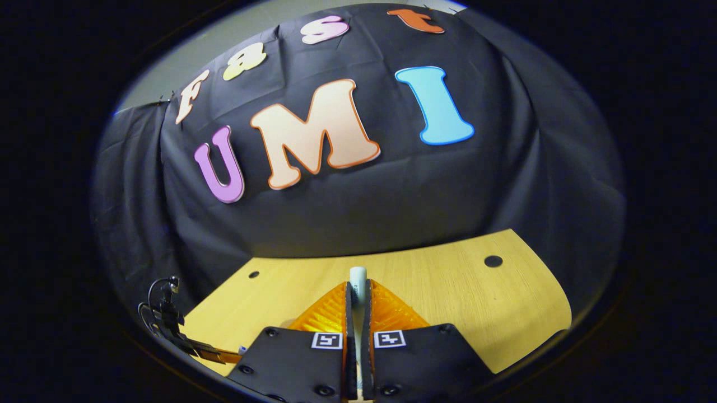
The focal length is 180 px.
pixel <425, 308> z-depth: 315 mm.
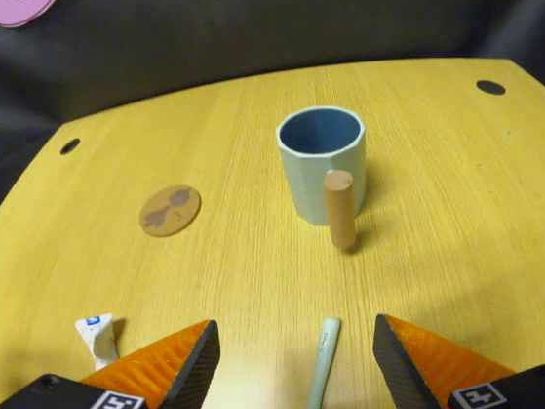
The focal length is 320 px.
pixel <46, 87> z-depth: 559 mm.
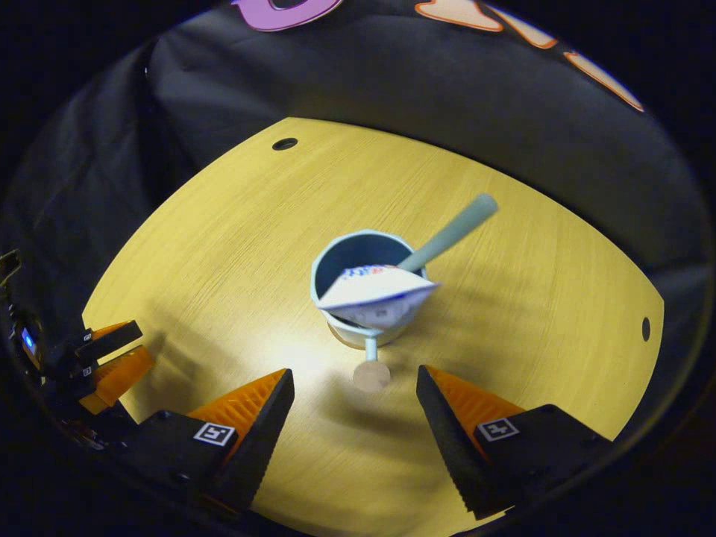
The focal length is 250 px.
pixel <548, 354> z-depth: 207 mm.
